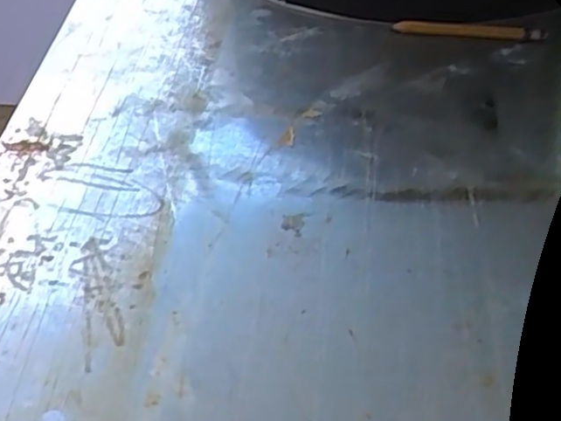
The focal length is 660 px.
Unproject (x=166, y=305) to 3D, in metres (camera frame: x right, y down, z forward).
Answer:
(-0.054, 0.045, 0.315)

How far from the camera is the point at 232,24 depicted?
1.548 ft

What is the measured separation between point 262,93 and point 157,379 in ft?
0.652

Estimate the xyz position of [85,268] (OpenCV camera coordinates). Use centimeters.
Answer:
(-9.9, 2.9, 33.4)

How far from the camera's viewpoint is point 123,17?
18.73 inches

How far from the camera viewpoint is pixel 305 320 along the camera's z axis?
0.997 feet

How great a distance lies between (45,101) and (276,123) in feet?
0.512

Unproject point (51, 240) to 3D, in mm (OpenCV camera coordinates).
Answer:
(-120, 16, 346)

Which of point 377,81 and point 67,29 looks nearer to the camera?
point 377,81

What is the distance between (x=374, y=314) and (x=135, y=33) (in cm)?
28.0

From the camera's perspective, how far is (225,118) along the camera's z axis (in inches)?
15.82

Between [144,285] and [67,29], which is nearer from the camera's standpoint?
[144,285]

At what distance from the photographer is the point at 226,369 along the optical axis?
0.288 m

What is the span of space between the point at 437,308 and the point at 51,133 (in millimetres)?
252

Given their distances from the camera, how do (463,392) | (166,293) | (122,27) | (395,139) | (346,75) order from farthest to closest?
(122,27) > (346,75) > (395,139) > (166,293) > (463,392)

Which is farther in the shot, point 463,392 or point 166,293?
point 166,293

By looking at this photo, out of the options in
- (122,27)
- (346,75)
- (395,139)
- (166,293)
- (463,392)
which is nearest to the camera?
(463,392)

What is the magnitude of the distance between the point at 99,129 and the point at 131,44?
0.088m

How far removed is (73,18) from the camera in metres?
0.482

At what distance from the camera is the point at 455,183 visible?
35.4cm

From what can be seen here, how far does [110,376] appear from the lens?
0.292 m

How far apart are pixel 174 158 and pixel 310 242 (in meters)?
0.101

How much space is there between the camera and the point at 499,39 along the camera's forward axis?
0.427 metres
